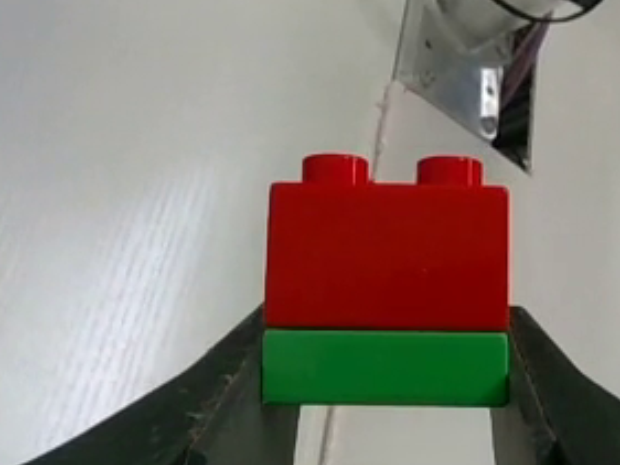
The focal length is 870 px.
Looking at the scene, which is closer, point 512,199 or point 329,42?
point 329,42

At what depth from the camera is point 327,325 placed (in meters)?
0.112

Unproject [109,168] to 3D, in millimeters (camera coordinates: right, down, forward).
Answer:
(-88, -29, 402)

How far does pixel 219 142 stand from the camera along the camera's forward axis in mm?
443

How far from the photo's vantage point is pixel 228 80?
0.459 metres

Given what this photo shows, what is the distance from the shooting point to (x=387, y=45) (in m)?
0.545

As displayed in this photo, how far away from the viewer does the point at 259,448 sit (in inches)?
4.42

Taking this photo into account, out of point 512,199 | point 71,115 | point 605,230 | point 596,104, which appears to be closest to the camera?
point 71,115

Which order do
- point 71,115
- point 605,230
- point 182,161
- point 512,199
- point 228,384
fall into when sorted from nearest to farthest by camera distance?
point 228,384, point 71,115, point 182,161, point 512,199, point 605,230

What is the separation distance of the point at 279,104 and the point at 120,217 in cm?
11.9

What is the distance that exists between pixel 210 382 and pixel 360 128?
409mm

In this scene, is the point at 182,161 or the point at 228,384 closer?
the point at 228,384

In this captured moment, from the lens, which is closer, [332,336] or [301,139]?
[332,336]

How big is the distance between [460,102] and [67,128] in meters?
0.271

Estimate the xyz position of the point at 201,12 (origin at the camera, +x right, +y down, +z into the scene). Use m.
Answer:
(-0.055, -0.115, 0.460)

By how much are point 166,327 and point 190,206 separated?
0.200 feet

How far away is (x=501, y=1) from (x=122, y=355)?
1.075 ft

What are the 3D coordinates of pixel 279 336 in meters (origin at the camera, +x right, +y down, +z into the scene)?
(-0.004, 0.013, 0.112)

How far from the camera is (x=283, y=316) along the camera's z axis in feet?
0.369

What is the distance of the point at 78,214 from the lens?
0.386m

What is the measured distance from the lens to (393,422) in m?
0.454

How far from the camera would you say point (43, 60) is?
0.398 metres

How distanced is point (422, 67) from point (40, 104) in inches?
9.97
